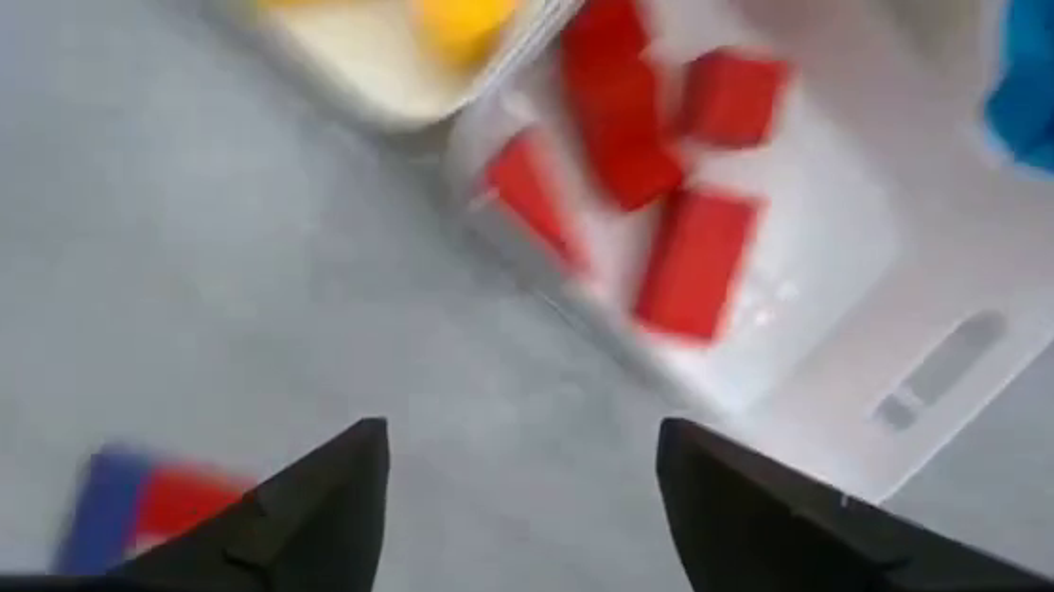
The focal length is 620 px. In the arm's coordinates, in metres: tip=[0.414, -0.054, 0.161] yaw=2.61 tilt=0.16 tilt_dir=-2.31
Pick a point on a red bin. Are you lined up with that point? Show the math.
Red bin: pixel (924, 360)
Spot straight below the gripper: (483, 307)
Gap right in the picture ≈ 0.169 m
Gap up in the picture ≈ -0.015 m
Picture right, in the arm's axes = (cos(yaw), sin(yaw)) = (cos(2.61), sin(2.61)) = (-0.862, 0.507)
Picture up, in the arm's axes = (-sin(yaw), cos(yaw)) = (-0.507, -0.862)
Move = gap right × picture right + gap up × picture up = 0.169 × (-0.862, 0.507) + (-0.015) × (-0.507, -0.862) = (-0.138, 0.099) m
Target = tip + move = (0.414, -0.054) + (-0.138, 0.099) = (0.276, 0.045) m
Length of the move = √((-0.138)² + 0.099²) = 0.170 m
Lined up (within 0.02 m)? 0.170 ≥ 0.02, so no
